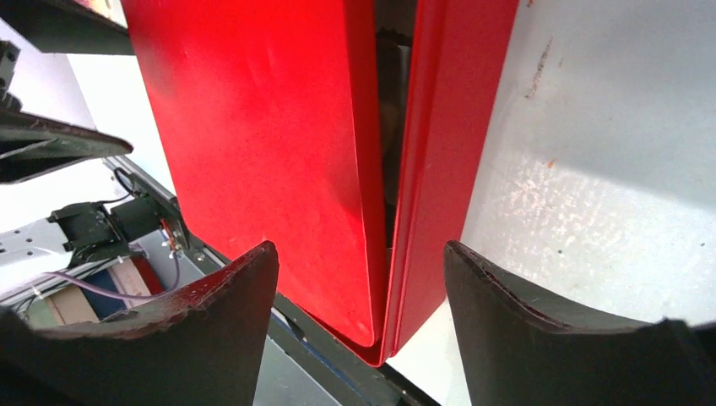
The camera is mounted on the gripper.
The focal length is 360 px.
Q1. I need to know which of the spot at (306, 222) and the spot at (106, 77) is farther from the camera.
A1. The spot at (106, 77)

Q2. whether the spot at (101, 225) is farther from the viewer than the spot at (643, 111)
A2. Yes

Q3. Can you tell if the spot at (680, 161) is more than 6 cm away from the camera?
A3. Yes

Q4. What's the depth of the spot at (145, 144) in this frame?
A4. Approx. 53.9 cm

Q5. The spot at (533, 341) is how far from the camera?
A5. Approx. 7.1 cm

Q6. The spot at (145, 144) is how far from the spot at (680, 161)?
A6. Approx. 60.3 cm

Q7. What is the true 3D distance from the spot at (643, 111) to the spot at (101, 225)?
A7. Approx. 64.1 cm

